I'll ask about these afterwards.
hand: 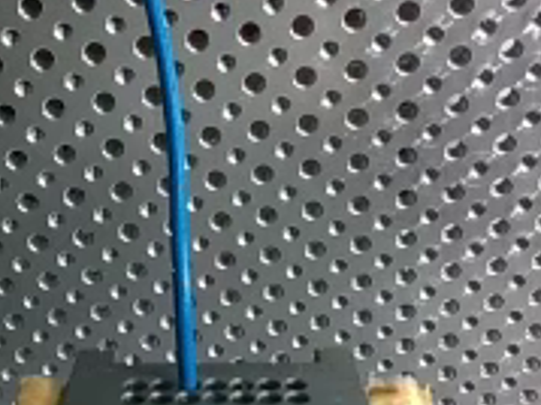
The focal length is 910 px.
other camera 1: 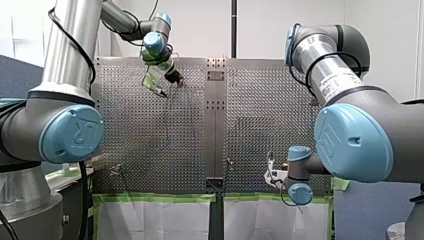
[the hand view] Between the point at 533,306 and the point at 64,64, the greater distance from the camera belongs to the point at 533,306.
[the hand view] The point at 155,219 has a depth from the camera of 38.9 cm.
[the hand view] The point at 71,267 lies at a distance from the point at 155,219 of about 4.5 cm.
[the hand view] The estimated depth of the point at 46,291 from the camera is 40.1 cm.
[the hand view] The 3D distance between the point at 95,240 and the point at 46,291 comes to 3.6 cm.
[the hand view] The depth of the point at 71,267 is 39.6 cm.
